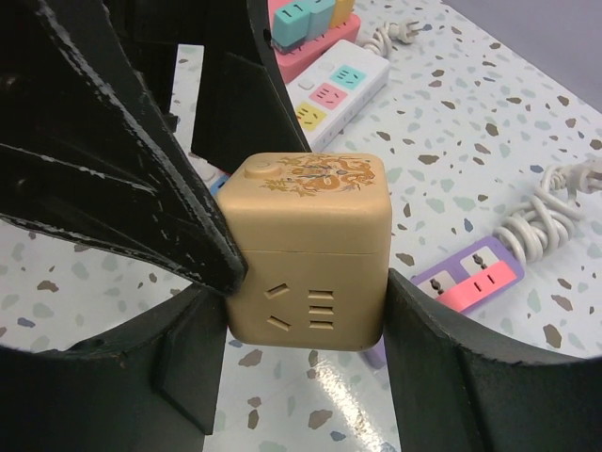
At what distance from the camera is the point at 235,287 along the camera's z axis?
11.1 centimetres

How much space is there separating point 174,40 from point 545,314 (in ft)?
1.22

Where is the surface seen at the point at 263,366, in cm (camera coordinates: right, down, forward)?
(-3.7, 11.2, 30.7)

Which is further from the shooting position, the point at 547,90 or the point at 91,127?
the point at 547,90

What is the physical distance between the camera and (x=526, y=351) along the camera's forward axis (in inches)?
2.60

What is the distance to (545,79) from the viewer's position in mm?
508

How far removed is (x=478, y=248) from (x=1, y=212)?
0.34 m

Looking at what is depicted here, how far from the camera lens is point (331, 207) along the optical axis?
0.10 metres

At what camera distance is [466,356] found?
65 millimetres

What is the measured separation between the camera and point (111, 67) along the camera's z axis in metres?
0.09

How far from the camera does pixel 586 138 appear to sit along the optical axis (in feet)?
1.50

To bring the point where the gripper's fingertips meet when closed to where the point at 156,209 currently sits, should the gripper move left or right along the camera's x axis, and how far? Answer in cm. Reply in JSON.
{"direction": "left", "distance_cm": 4.0}

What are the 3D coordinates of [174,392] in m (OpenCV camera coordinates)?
(-0.031, 0.037, 0.086)

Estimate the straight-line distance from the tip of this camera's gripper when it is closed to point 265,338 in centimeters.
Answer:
3.1

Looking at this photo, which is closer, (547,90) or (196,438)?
(196,438)

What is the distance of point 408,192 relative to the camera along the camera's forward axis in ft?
1.32

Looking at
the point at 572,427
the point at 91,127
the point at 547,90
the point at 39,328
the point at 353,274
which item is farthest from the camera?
the point at 547,90

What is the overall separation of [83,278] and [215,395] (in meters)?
0.28

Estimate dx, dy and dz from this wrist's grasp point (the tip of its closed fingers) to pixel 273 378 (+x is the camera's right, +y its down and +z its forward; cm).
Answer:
(-2.8, 10.2, 15.4)

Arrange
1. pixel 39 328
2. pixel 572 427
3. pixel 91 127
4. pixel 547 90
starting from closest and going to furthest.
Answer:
1. pixel 572 427
2. pixel 91 127
3. pixel 39 328
4. pixel 547 90

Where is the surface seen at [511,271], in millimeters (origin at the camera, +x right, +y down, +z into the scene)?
(147, 29, 265)

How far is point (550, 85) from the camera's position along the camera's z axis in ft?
1.65

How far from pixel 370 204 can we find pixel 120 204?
0.07 meters

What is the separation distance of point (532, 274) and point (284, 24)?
1.227ft

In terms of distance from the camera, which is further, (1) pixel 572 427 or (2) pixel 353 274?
(2) pixel 353 274

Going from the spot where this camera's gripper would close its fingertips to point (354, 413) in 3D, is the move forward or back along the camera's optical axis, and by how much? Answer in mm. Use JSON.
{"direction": "forward", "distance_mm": 144}

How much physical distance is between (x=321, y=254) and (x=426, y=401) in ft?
0.16
